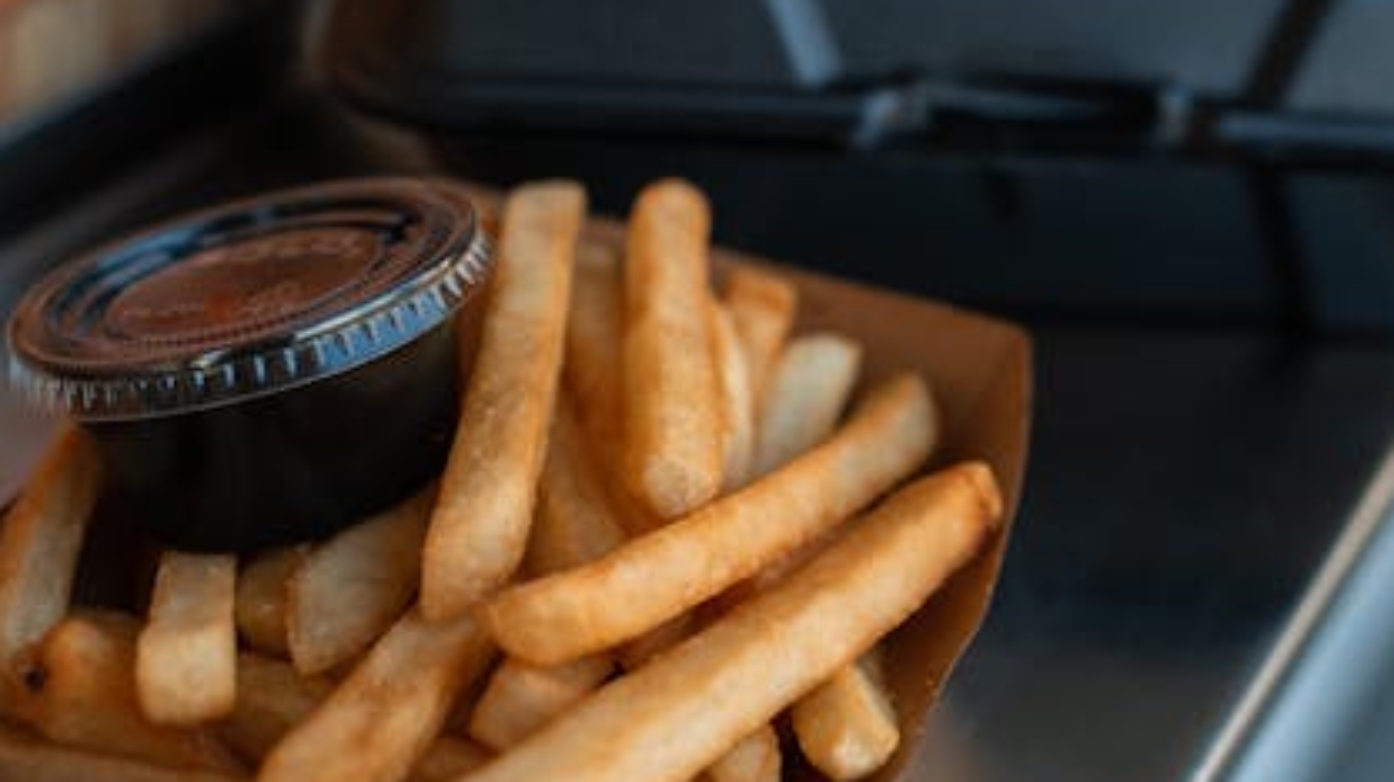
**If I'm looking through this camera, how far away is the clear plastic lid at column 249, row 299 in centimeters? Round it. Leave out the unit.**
48

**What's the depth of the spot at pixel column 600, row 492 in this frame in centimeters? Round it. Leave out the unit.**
48

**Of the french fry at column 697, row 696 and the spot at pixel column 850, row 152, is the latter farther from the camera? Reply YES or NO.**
YES.

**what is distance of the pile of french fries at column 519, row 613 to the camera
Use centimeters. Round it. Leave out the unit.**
43

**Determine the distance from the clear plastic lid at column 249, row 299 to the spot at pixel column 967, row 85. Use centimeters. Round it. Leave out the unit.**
16

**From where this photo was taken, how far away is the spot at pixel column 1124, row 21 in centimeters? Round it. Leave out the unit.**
59

